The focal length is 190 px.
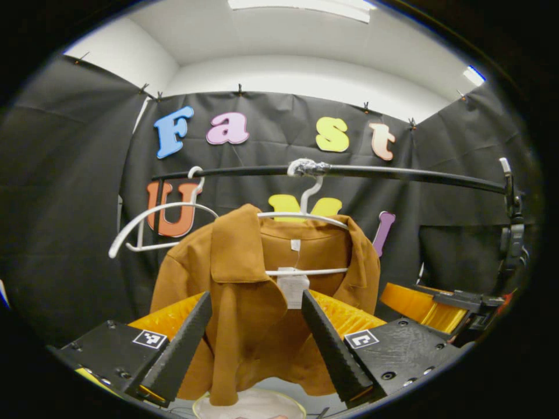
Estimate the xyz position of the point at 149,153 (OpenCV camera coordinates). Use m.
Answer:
(-0.679, -0.344, 0.765)

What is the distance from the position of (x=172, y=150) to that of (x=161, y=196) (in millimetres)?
527

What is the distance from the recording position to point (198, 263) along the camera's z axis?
0.20 m

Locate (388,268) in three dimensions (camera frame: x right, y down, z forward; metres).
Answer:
(0.560, 0.331, 0.772)

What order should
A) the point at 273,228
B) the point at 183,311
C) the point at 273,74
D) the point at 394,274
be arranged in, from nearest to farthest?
the point at 183,311 < the point at 273,228 < the point at 394,274 < the point at 273,74

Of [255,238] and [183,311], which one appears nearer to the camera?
[183,311]

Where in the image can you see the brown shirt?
(260,290)

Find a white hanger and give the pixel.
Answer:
(305, 214)

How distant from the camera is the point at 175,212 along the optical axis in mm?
732

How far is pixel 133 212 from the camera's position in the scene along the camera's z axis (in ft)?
2.30

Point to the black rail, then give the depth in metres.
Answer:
[382,173], 0.210 metres

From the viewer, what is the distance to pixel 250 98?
0.86 metres

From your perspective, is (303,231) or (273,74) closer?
(303,231)

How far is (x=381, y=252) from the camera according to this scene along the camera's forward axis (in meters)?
0.79

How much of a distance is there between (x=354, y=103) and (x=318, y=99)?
0.29m

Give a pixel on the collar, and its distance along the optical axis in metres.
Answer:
[237, 244], 0.208 metres

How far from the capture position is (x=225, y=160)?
789 mm

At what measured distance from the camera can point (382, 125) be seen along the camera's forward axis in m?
0.85

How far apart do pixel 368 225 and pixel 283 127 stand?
0.67m

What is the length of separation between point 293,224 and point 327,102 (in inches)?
38.39

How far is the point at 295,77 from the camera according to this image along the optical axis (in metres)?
1.00
